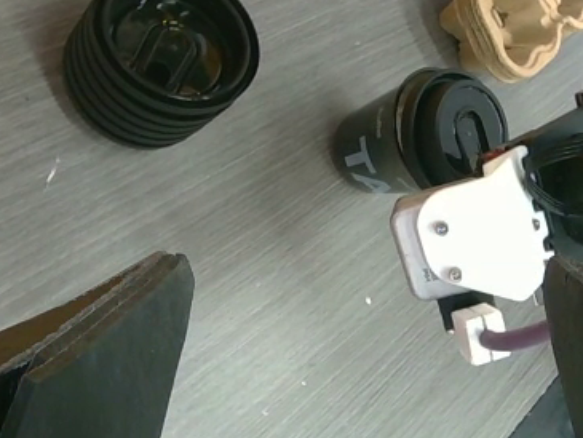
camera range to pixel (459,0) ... 20.0 in
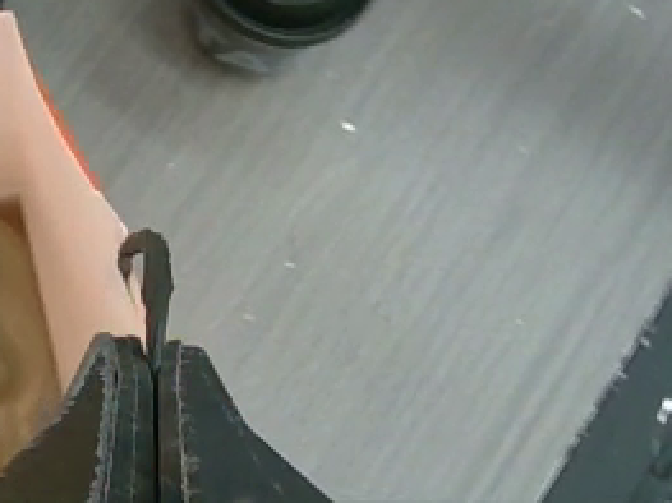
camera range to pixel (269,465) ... 3.8 in
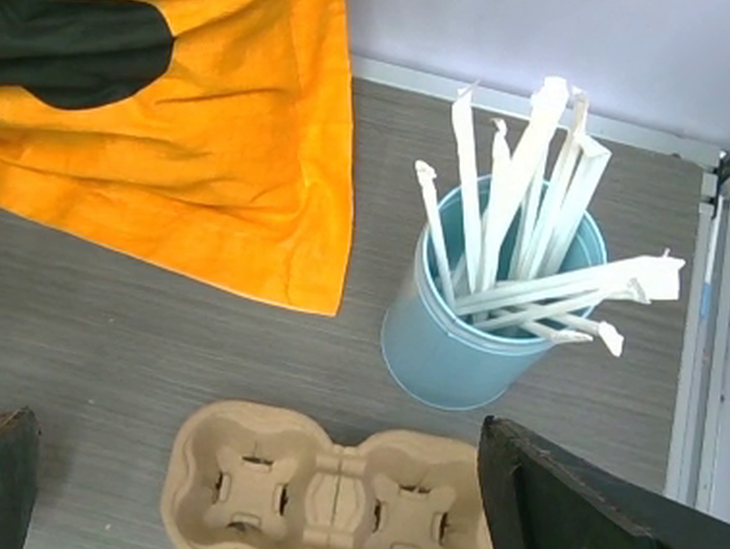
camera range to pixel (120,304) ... 22.1 in
